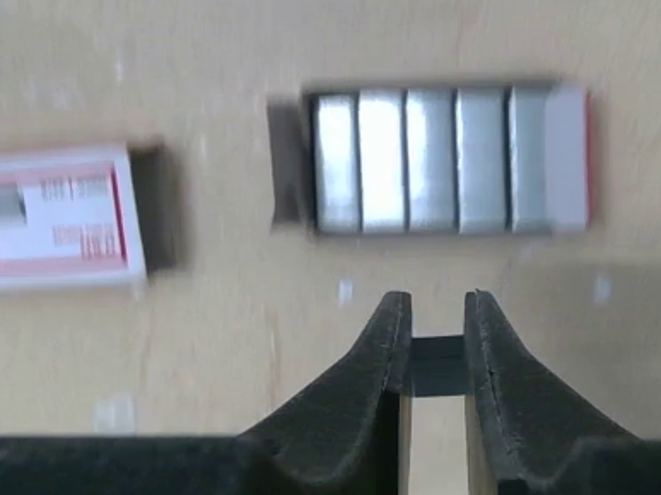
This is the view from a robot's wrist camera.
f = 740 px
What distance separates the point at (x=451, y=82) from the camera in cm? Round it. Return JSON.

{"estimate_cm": 20}

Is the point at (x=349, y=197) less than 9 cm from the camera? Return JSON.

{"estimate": false}

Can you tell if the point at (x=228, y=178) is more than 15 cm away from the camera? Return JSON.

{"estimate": true}

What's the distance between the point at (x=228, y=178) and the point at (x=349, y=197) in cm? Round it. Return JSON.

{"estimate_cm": 4}

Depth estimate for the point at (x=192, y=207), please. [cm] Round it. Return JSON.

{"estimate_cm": 22}

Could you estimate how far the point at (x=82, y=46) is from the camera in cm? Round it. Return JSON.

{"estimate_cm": 23}

